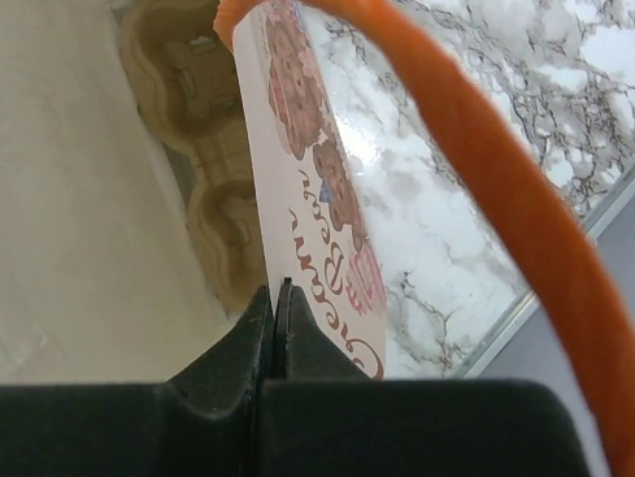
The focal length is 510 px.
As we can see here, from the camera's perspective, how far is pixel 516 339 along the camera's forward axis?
17.13 inches

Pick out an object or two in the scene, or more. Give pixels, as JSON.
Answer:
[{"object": "orange handle", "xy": [469, 176]}]

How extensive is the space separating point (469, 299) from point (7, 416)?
0.417m

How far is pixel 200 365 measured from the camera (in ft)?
0.288

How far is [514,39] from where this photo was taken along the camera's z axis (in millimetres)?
383

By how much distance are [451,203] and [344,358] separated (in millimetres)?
331

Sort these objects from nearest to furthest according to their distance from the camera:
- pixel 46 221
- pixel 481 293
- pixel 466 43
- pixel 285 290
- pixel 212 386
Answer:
pixel 212 386 → pixel 285 290 → pixel 46 221 → pixel 466 43 → pixel 481 293

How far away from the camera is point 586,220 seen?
1.381 ft

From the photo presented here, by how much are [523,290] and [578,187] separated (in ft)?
0.307

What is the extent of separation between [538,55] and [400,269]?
19.4 centimetres

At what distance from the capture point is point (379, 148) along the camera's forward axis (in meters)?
0.389

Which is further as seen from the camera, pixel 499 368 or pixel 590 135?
pixel 499 368

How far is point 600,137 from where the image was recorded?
1.332 feet

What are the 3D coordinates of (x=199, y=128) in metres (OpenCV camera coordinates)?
(-0.071, -0.066, 0.302)

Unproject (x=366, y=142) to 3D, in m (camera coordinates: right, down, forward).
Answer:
(0.037, -0.073, 0.387)

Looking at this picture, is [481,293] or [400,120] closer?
[400,120]

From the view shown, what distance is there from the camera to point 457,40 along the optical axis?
1.242ft

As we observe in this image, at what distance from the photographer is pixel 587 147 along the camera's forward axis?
0.407 metres
